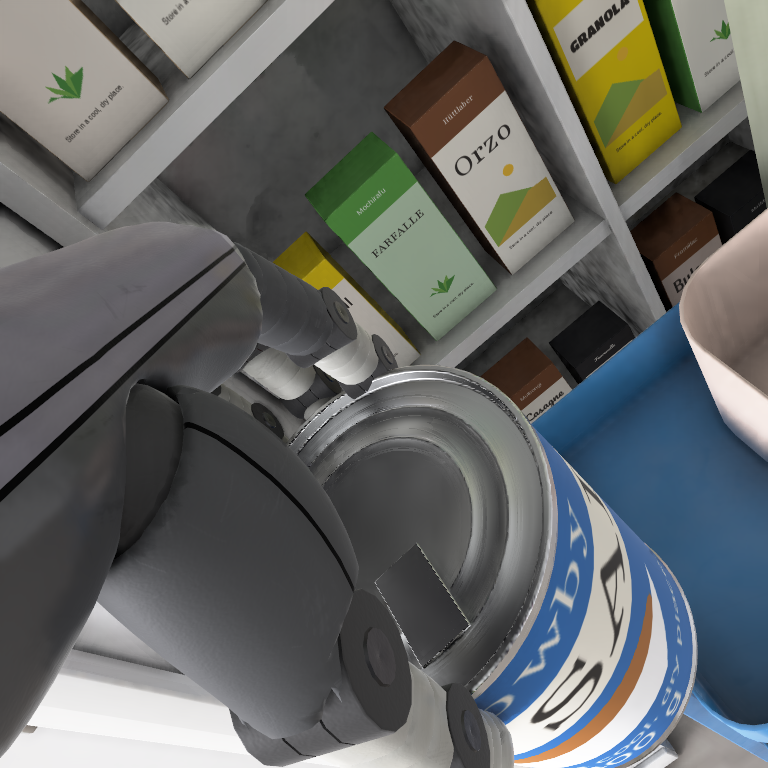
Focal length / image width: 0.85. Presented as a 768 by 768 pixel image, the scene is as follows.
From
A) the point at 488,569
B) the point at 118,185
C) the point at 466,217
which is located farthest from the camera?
the point at 466,217

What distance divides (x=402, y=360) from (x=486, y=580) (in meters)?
0.569

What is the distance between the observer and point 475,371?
1.130 m

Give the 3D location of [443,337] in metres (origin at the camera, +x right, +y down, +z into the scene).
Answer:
(0.064, -0.050, 0.707)

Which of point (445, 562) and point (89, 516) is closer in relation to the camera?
point (89, 516)

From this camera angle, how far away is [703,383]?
1.886 ft

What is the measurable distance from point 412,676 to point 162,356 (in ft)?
0.213

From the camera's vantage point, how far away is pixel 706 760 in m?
1.005

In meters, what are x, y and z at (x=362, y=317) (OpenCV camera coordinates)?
(-0.021, -0.066, 0.650)

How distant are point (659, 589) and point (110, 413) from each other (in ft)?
0.596

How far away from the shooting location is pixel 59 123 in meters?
0.450

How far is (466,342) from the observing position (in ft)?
2.266

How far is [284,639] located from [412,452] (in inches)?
3.57

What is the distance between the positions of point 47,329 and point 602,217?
26.38 inches

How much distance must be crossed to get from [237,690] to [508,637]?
0.062 metres

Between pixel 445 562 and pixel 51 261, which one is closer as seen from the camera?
pixel 51 261

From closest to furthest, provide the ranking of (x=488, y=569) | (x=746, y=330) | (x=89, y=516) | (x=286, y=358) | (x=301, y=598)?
(x=89, y=516) < (x=301, y=598) < (x=488, y=569) < (x=286, y=358) < (x=746, y=330)

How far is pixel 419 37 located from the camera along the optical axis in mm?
748

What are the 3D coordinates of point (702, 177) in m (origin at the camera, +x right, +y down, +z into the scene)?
(0.516, -0.335, 1.063)

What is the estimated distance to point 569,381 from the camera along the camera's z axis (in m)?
1.014

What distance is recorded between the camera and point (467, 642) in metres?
0.136

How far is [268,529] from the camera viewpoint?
0.258 feet
